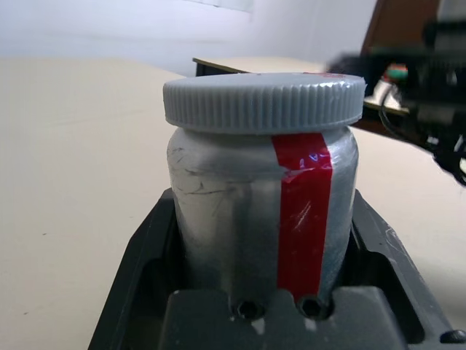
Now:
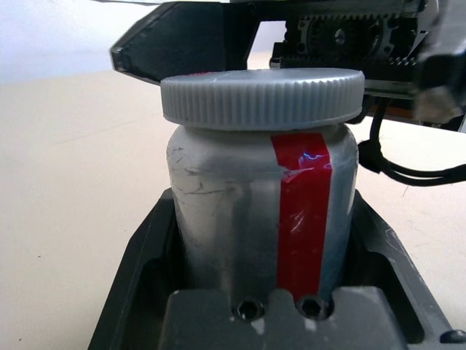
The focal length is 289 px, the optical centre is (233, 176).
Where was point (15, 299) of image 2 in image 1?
[19, 276]
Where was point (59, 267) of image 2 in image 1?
[64, 248]
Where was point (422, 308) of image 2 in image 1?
on the gripper
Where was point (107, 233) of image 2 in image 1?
[113, 219]
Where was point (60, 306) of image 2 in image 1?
[64, 288]
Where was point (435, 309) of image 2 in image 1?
on the gripper
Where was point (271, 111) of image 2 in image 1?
moved
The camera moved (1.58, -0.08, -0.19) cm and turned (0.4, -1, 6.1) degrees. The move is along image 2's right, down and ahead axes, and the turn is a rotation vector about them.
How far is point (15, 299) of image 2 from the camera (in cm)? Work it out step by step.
Same point in image 1: (19, 276)
Lens distortion: small
Without the rotation = (19, 276) rotated by (-0.4, 1, -6.1) degrees = (38, 299)
Parallax in x = 38 - 15 = 23 px
Pixels from centre = 38 - 233 = -195 px
Depth = (focal length * move right - pixels from centre * move ahead) / parallax = (289 * 1.58 - (-195) * (-0.19)) / 23 = (456.62 - 37.05) / 23 = 419.57 / 23 = 18.2 cm
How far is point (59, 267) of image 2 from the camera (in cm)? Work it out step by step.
Same point in image 1: (64, 248)
Lens distortion: small
Without the rotation = (64, 248) rotated by (-0.4, 1, -6.1) degrees = (79, 267)
Parallax in x = 79 - 59 = 20 px
Pixels from centre = 79 - 233 = -154 px
Depth = (focal length * move right - pixels from centre * move ahead) / parallax = (289 * 1.58 - (-154) * (-0.19)) / 20 = (456.62 - 29.26) / 20 = 427.36 / 20 = 21.4 cm
